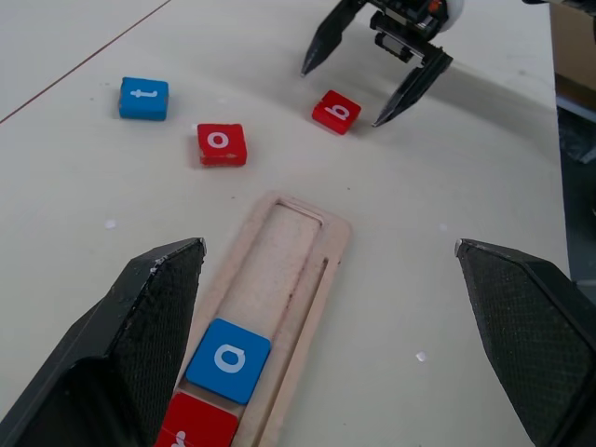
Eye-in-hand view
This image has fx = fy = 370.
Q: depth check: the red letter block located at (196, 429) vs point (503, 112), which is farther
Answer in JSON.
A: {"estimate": "point (503, 112)"}
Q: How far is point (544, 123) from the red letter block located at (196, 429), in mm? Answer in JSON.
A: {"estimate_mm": 392}
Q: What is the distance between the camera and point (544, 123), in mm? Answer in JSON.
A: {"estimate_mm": 351}
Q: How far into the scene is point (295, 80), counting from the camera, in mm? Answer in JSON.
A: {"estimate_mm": 292}
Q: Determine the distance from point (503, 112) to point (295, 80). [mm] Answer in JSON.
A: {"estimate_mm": 202}
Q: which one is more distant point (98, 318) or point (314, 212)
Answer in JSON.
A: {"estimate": "point (314, 212)"}
